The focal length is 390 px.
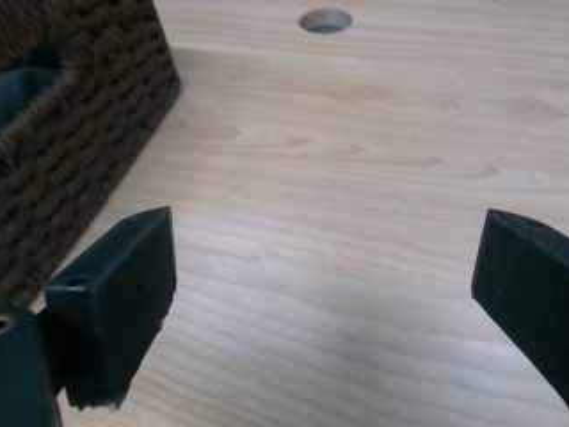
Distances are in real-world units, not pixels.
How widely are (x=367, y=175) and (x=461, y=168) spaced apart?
58 mm

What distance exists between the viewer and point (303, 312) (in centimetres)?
18.9

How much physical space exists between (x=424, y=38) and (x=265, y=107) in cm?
15.6

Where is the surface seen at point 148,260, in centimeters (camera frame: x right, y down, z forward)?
(-2.9, 1.0, 8.2)

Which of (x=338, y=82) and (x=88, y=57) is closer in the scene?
(x=88, y=57)

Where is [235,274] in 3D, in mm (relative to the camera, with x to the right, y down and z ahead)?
(-26, 32, 205)

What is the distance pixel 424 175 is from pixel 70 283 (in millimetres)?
211

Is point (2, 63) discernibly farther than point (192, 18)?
No

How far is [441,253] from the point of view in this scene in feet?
0.664

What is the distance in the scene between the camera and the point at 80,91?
0.204m

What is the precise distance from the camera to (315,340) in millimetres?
181

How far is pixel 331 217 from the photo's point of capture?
0.221 m

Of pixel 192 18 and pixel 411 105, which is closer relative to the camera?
pixel 411 105

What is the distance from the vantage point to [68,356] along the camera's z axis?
6.6cm

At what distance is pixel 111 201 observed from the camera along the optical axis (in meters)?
0.242

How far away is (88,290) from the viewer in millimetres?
63

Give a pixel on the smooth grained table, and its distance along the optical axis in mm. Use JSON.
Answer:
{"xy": [408, 161], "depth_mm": 243}

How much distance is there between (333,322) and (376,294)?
26 millimetres
